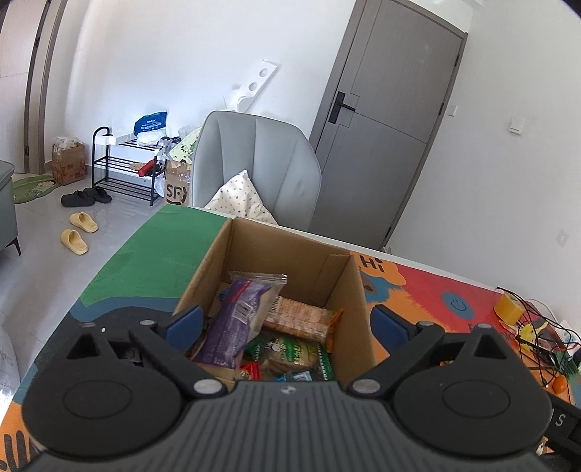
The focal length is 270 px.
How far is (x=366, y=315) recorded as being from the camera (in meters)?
0.228

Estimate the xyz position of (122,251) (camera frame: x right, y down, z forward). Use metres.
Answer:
(-0.242, 0.012, 0.346)

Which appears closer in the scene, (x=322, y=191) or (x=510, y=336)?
(x=510, y=336)

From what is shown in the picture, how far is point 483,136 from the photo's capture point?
1.146 meters

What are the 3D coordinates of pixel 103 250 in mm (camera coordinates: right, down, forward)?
(-1075, 39, 1319)

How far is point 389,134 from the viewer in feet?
5.680

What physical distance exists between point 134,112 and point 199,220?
186.4cm

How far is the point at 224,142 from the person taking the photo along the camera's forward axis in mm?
790

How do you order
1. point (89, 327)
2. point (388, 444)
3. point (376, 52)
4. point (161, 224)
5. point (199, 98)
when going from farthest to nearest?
point (199, 98) → point (376, 52) → point (161, 224) → point (89, 327) → point (388, 444)

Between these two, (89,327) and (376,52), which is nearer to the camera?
(89,327)

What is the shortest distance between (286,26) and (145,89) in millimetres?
1127

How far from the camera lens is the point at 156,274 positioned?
33.3 cm

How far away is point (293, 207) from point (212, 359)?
80.7 cm

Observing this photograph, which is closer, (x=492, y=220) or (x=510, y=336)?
(x=510, y=336)

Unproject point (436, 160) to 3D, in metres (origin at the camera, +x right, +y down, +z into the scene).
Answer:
(1.056, -0.588, 1.637)

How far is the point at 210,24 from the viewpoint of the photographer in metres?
1.365

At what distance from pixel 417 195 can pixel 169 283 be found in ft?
6.299

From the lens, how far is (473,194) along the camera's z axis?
3.934ft

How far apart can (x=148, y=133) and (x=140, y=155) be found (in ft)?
0.756

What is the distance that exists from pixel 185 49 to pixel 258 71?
0.589 meters

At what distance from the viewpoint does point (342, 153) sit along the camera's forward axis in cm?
182.5

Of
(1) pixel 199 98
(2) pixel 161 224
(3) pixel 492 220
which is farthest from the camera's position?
(1) pixel 199 98

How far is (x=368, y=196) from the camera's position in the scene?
198.0 centimetres
